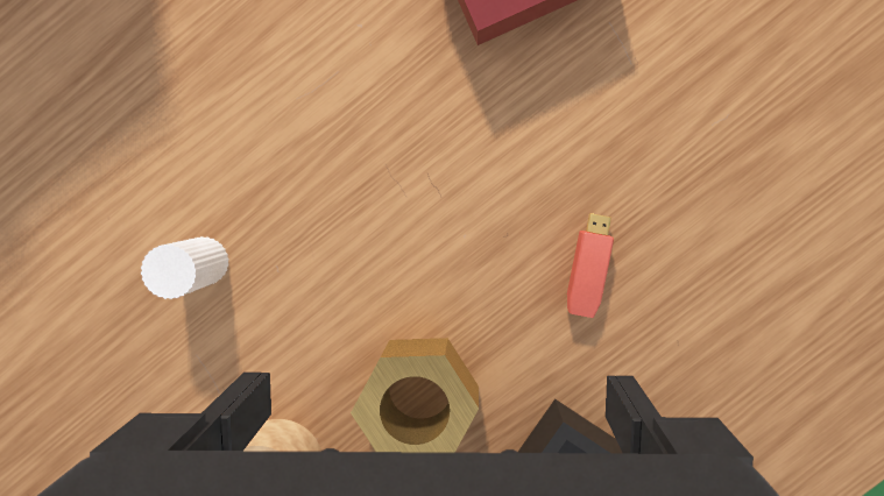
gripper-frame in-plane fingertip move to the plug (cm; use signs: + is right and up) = 5.2, 2.8
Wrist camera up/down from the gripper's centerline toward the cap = up
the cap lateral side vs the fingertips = left
